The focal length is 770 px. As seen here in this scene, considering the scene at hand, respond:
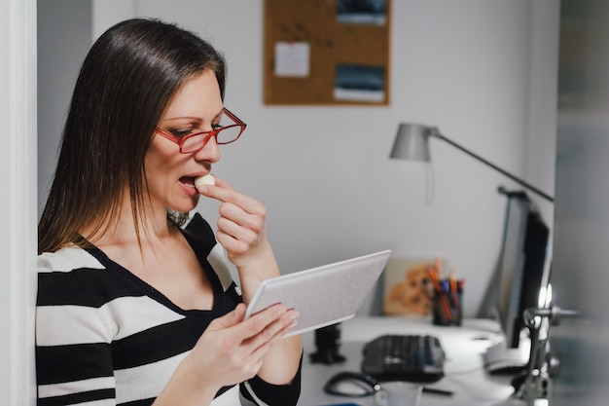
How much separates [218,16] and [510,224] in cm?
99

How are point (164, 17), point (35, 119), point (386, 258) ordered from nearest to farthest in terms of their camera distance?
1. point (35, 119)
2. point (386, 258)
3. point (164, 17)

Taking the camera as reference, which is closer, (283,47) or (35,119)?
(35,119)

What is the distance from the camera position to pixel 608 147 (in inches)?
36.2

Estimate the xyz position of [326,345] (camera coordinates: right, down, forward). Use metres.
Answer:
(0.05, 0.35, 1.88)

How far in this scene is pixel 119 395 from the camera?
0.83 m

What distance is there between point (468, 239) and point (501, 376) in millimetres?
626

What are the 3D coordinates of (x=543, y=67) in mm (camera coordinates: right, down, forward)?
(684, -387, 2205)

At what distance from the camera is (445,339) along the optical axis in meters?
2.01

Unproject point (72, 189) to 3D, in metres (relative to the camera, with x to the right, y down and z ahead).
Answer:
(-0.25, -0.01, 0.83)

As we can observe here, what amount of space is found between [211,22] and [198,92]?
133 centimetres

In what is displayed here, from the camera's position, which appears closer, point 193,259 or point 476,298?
point 193,259

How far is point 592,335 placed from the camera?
101 centimetres

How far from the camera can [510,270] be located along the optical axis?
195 centimetres

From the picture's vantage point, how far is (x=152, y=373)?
0.84 m

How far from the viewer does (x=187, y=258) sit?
0.97 m

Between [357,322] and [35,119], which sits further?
[357,322]

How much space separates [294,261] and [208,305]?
144cm

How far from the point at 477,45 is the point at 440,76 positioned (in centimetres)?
14

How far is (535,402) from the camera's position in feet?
5.15

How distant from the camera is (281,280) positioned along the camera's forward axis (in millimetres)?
721

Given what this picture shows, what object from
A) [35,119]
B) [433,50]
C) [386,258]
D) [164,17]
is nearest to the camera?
[35,119]

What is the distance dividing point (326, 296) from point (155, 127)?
26cm
